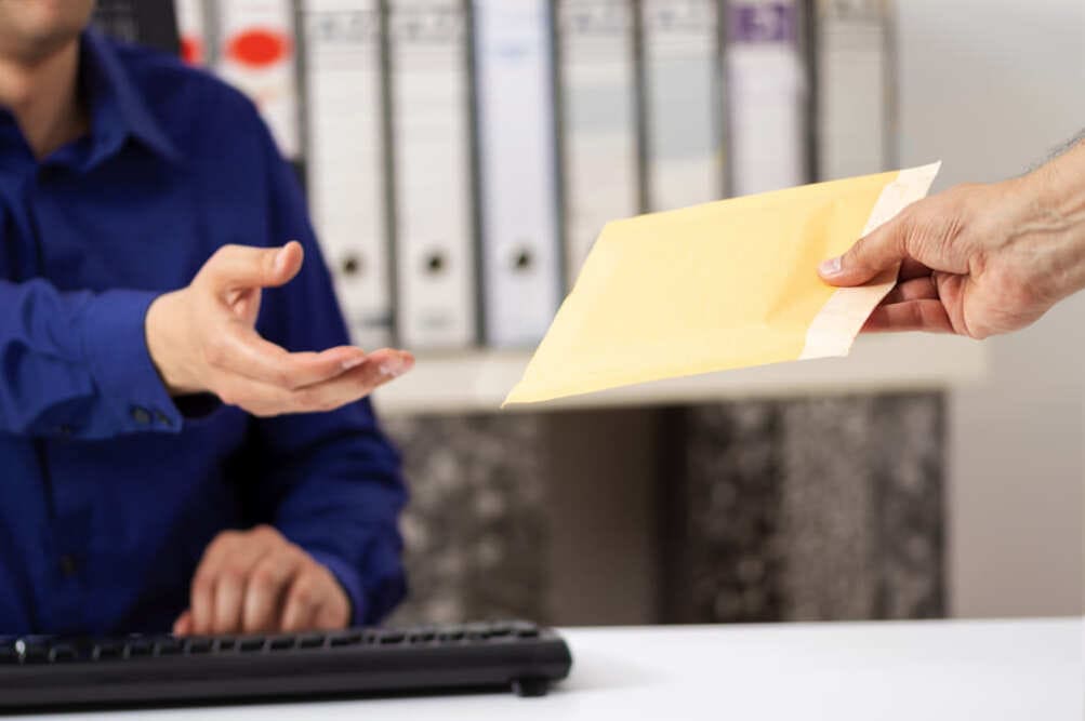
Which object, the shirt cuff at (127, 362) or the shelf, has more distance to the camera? The shelf is further away.
